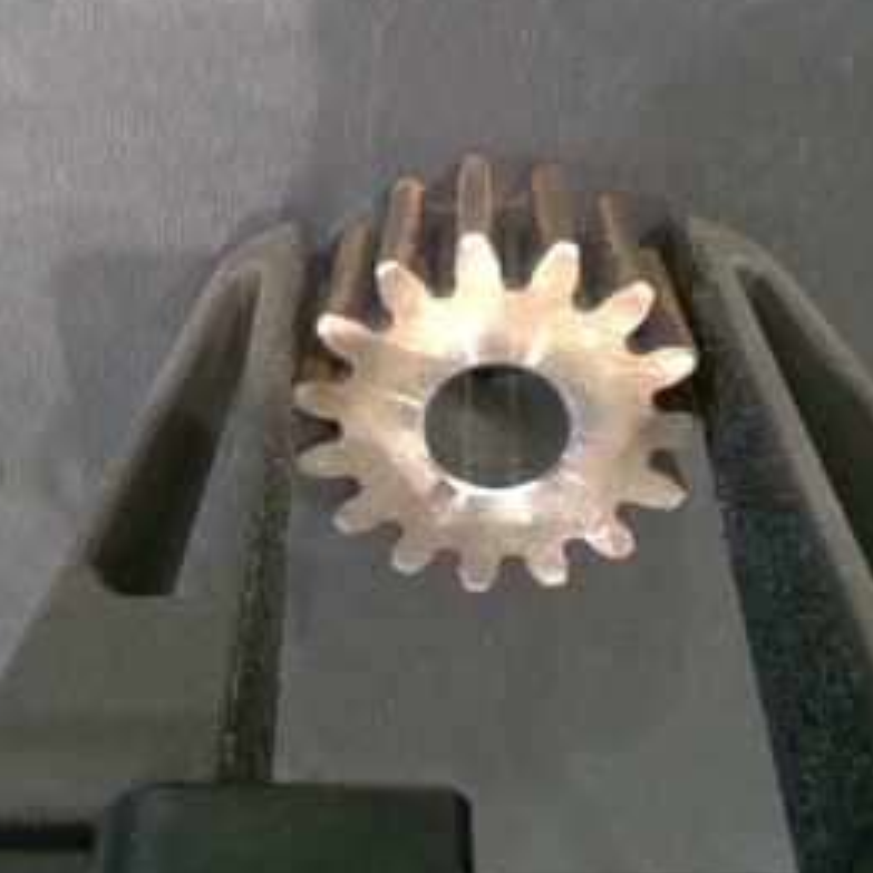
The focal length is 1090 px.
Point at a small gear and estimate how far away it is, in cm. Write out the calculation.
Position in the image: (493, 342)
Endpoints: (319, 323), (695, 430)
Size in the image = √((695 - 319)² + (430 - 323)²) = 391 px
Real size ≈ 3.9 cm
Distance = focal length × real size / size in the image = 1090 × 3.9 / 391 = 10.9 cm
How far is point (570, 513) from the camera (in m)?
0.114
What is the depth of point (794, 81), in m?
0.115
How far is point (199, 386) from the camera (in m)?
0.098
